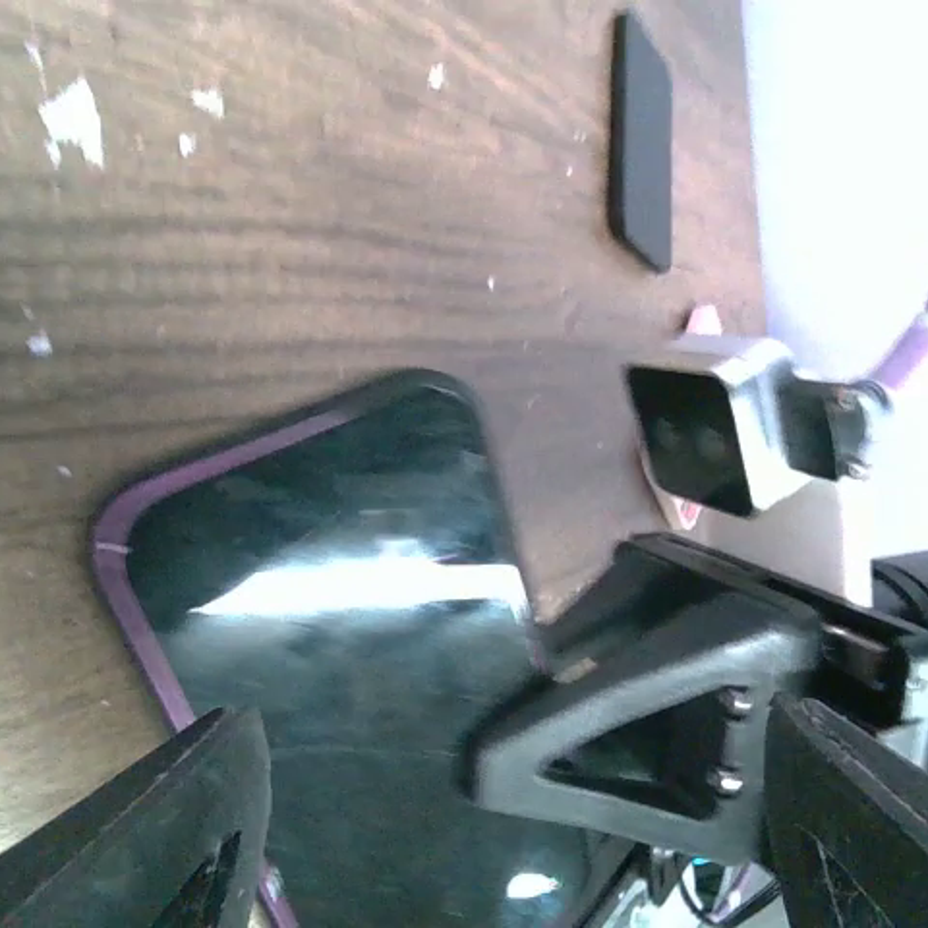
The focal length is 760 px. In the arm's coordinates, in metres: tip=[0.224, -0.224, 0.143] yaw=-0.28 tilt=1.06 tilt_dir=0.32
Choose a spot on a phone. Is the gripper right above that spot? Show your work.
Phone: pixel (316, 571)
Spot straight below the gripper: (18, 653)
Offset right in the picture ~ 0.019 m
Offset up in the picture ~ 0.019 m
Picture right, in the arm's axes = (cos(yaw), sin(yaw)) = (cos(-0.28), sin(-0.28)) = (0.961, -0.276)
Picture up, in the arm's axes = (-sin(yaw), cos(yaw)) = (0.276, 0.961)
Move = offset right * picture right + offset up * picture up = 0.019 * (0.961, -0.276) + 0.019 * (0.276, 0.961) = (0.024, 0.013) m
New position = tip + move = (0.224, -0.224) + (0.024, 0.013) = (0.248, -0.211) m
Distance to move = sqrt(0.024**2 + 0.013**2) = 0.027 m
Lined up (within 0.02 m)? 0.027 >= 0.02, so no
